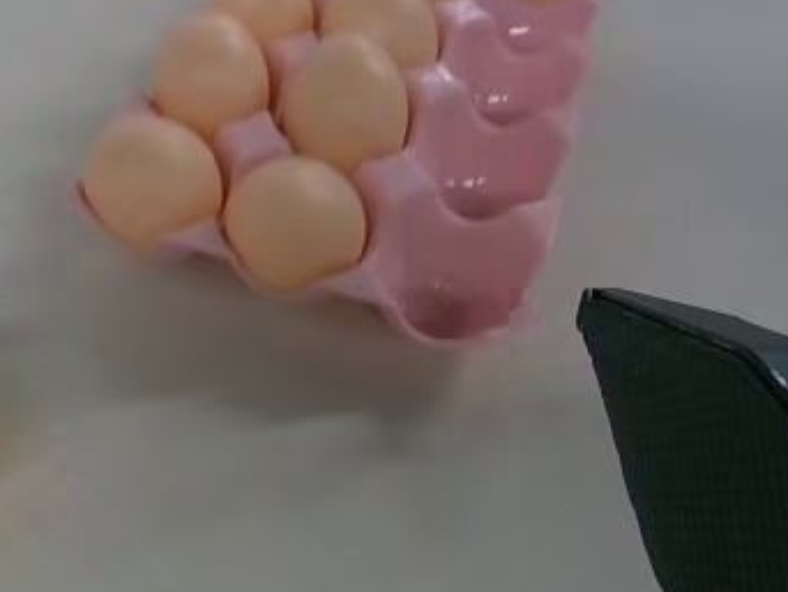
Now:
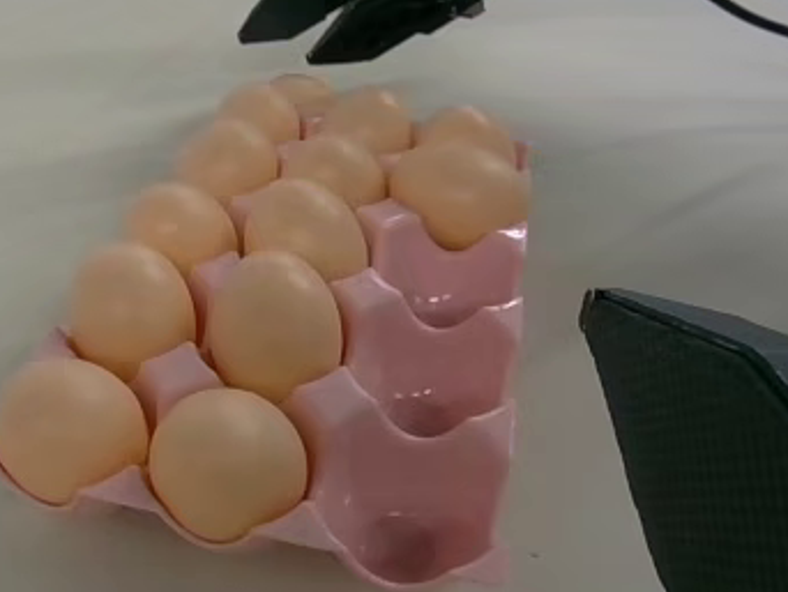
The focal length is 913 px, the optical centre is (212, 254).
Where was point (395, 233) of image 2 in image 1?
[466, 31]
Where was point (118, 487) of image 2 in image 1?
[196, 235]
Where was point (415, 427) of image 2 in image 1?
[466, 210]
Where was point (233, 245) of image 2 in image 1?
[311, 25]
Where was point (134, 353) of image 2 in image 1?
[213, 116]
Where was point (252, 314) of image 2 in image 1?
[326, 92]
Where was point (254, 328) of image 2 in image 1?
[327, 105]
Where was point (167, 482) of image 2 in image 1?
[239, 235]
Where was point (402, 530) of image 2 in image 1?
[443, 296]
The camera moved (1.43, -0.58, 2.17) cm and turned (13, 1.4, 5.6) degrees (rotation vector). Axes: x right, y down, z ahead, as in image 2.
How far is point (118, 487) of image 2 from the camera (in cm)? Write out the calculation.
Same point in image 1: (196, 235)
Lens distortion: small
Corrected for the turn = (196, 235) rotated by (-13, -1.4, -5.6) degrees = (182, 447)
Shift in x = 182 - 118 = 64 px
Pixels from centre = 182 - 212 = -30 px
Depth = (focal length * move right - pixels from centre * move ahead) / shift = (913 * 1.43 - (-30) * 2.17) / 64 = (1305.59 - (-65.1)) / 64 = 1370.69 / 64 = 21.4 cm
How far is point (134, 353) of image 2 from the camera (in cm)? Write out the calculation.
Same point in image 1: (213, 116)
Lens distortion: small
Corrected for the turn = (213, 116) rotated by (-13, -1.4, -5.6) degrees = (187, 326)
Shift in x = 187 - 134 = 53 px
Pixels from centre = 187 - 212 = -25 px
Depth = (focal length * move right - pixels from centre * move ahead) / shift = (913 * 1.43 - (-25) * 2.17) / 53 = (1305.59 - (-54.25)) / 53 = 1359.84 / 53 = 25.7 cm
